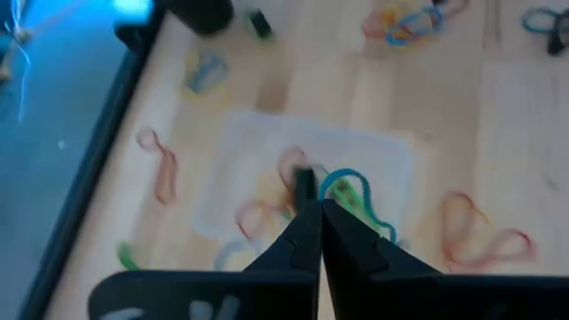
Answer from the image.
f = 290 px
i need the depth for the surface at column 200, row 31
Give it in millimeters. 482 millimeters
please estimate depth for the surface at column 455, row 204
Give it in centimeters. 29.5 centimeters
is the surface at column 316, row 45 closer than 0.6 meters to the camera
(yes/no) yes
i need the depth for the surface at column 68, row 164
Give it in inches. 19.0 inches
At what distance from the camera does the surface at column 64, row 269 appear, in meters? 0.428 meters
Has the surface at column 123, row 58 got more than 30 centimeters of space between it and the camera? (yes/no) yes
